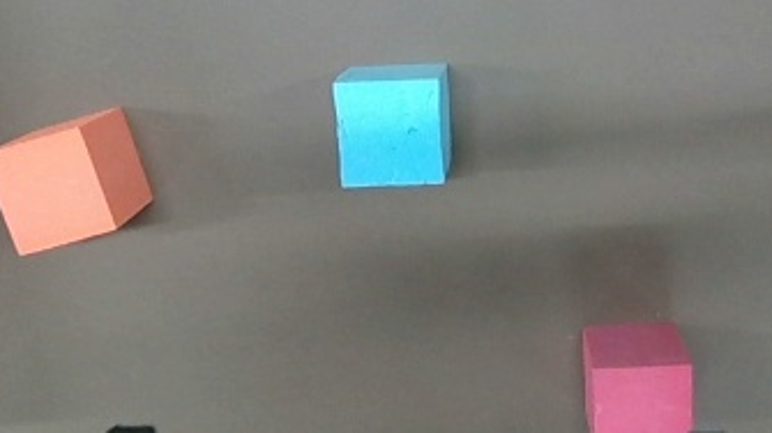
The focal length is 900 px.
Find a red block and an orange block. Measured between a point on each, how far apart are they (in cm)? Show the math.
Red block: at (637, 367), depth ≈ 51.9 cm
Orange block: at (67, 183), depth ≈ 49.4 cm
Gap across the image ≈ 33.8 cm
Depth gap = 51.9 - 49.4 = 2.5 cm
Straight-line distance = sqrt(gap across the image^2 + depth gap^2) = sqrt(33.8^2 + 2.5^2) = 33.9 cm
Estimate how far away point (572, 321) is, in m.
0.573
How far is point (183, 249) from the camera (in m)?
0.565
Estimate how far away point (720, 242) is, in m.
0.562
